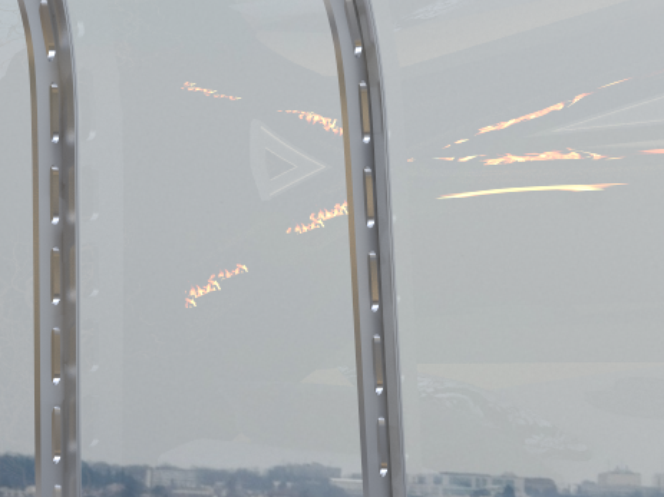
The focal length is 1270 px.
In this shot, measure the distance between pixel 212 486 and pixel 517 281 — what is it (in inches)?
55.5

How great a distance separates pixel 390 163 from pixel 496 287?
607 mm

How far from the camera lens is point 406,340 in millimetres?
4570

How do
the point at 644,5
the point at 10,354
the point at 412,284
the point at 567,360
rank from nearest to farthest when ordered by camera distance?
the point at 644,5
the point at 567,360
the point at 412,284
the point at 10,354

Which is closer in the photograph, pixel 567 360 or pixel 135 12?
pixel 567 360

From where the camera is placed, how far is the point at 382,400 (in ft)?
14.9

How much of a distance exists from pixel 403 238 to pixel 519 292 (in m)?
0.50

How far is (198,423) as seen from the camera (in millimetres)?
4741

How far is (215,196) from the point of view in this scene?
4.69 meters

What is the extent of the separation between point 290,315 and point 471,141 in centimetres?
94

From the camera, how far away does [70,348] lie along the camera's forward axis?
4.77 m

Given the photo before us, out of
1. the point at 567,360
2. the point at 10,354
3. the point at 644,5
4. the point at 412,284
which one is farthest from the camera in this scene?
the point at 10,354

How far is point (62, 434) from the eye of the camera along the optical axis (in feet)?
15.6

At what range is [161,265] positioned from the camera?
186 inches

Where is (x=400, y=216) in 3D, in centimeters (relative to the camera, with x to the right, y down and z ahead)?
(25, -11, 455)

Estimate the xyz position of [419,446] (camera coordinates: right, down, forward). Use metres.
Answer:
(0.32, 0.71, 4.56)

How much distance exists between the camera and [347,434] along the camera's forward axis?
467 cm

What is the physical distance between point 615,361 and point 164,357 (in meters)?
1.68

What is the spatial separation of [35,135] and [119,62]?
44cm

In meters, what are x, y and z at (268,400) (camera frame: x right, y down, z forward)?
(-0.23, 0.57, 4.70)

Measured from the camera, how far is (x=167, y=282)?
4.73 meters

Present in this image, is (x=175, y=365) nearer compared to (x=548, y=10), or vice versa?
(x=548, y=10)

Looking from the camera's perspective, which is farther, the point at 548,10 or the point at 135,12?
the point at 135,12
